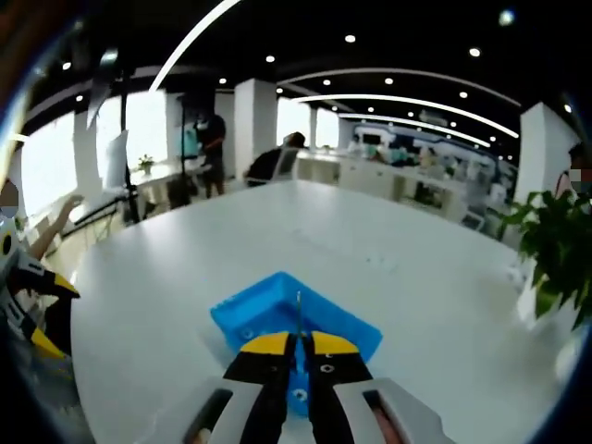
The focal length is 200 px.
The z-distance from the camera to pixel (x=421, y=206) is 3.17 meters.
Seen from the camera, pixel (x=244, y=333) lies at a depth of 0.23 meters.
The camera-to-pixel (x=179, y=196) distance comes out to 2.09 meters.
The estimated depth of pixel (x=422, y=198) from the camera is 3.64 meters.
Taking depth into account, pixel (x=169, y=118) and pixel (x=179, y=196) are 2.53 meters apart.
